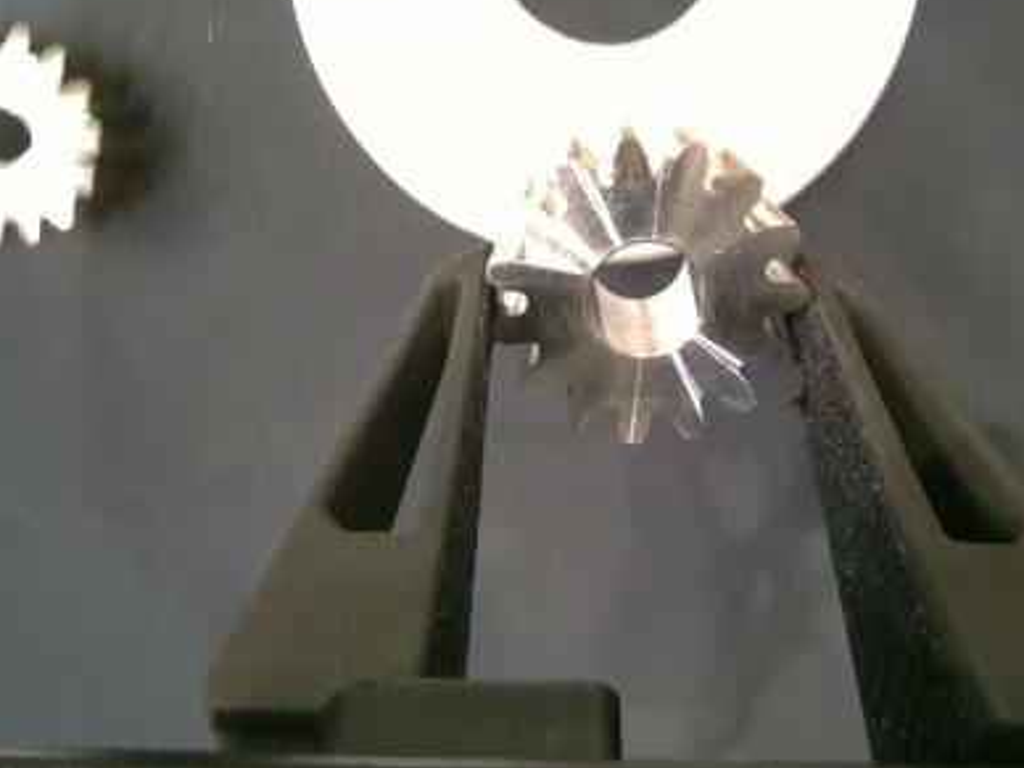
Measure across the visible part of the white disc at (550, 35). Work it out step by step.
Physical size ≈ 13.4 cm
Edges: (304, 35), (903, 35)
Size in pixels = 903 − 304 = 599 px
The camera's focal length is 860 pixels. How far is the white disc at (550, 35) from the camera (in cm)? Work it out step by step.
Depth = focal length × physical size / size in pixels = 860 × 13.4 / 599 = 19.2 cm
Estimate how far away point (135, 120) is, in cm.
19.4
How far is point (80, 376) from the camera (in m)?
0.207
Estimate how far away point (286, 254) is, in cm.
20.3
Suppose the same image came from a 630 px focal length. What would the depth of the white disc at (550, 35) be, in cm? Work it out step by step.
Depth = focal length × physical size / size in pixels = 630 × 13.4 / 599 = 14.1 cm
